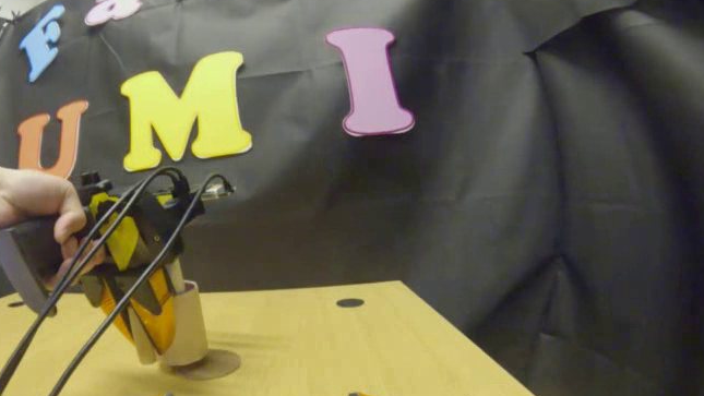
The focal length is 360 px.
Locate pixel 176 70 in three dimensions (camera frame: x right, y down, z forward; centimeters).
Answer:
(-43.6, -40.7, 79.1)

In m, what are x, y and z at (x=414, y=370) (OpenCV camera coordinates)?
(0.084, 0.221, 0.360)

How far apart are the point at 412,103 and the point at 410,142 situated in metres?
0.099

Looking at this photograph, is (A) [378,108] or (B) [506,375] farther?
(A) [378,108]

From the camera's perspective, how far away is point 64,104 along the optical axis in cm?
78.0

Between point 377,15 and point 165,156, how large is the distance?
0.656 meters

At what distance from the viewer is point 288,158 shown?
737mm

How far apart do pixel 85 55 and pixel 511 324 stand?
4.904 ft

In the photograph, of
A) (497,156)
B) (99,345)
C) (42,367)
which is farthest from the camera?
(497,156)

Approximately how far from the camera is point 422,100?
737 millimetres

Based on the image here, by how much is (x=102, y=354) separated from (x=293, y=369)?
0.298 m

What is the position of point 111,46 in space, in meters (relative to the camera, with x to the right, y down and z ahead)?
(-0.690, -0.584, 0.805)

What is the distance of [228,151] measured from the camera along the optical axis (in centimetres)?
74.8

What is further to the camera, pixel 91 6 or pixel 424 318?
pixel 91 6

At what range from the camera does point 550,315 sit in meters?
0.688

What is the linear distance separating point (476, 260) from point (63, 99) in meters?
1.267

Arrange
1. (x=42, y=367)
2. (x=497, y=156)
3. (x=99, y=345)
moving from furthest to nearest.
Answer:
(x=497, y=156) → (x=99, y=345) → (x=42, y=367)

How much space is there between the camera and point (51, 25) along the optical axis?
2.676 feet

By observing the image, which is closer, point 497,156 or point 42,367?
point 42,367

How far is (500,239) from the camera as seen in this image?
2.349 feet

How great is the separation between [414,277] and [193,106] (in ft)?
2.268

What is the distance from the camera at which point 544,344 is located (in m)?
0.686

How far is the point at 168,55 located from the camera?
80.0 centimetres
